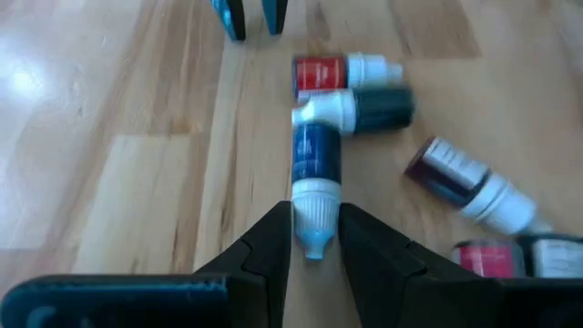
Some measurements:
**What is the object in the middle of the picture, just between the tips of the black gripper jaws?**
a small blue bottle with a white cap

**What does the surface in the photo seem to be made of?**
It seems to be made of wood.

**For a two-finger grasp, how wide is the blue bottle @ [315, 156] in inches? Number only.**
0.7

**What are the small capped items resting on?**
a tabletop

